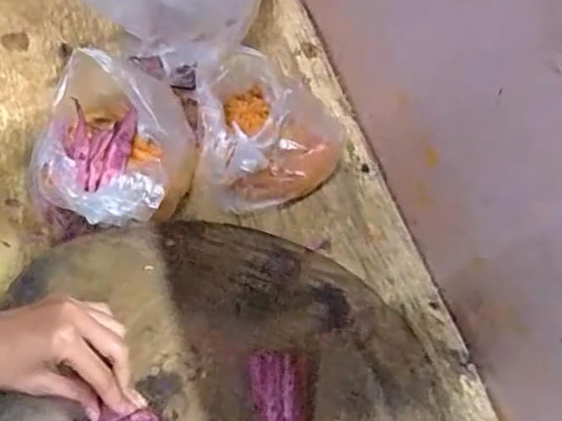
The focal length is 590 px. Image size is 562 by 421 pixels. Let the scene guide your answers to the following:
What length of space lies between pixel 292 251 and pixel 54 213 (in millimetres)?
207

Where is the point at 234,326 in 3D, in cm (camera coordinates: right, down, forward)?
(-3.7, 9.3, 46.4)

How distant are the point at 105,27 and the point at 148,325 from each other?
0.37m

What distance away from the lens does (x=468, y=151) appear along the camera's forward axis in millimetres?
459

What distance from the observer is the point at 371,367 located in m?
0.46

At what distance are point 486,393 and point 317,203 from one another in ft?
0.73

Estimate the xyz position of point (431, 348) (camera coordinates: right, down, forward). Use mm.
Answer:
(129, 121, 515)

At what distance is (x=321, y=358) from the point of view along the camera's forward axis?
0.46 meters

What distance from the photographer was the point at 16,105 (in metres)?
0.60

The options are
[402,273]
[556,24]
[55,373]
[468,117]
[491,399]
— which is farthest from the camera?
[402,273]

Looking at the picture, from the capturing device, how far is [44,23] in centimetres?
65.0

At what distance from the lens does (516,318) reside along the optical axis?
0.45m

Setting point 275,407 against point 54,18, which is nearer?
point 275,407

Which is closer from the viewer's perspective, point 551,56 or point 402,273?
point 551,56

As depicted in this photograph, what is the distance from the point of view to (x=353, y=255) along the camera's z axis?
555 mm

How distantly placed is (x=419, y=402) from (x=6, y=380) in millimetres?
292

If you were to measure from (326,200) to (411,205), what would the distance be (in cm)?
8.0

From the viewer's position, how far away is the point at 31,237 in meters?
0.54

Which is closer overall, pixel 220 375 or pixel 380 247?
pixel 220 375

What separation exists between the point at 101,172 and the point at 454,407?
367 mm

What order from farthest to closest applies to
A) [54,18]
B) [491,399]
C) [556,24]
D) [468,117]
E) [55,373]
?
[54,18] → [491,399] → [468,117] → [55,373] → [556,24]

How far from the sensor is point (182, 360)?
44.8 cm

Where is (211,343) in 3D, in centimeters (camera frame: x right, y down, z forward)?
(-5.6, 10.4, 45.6)
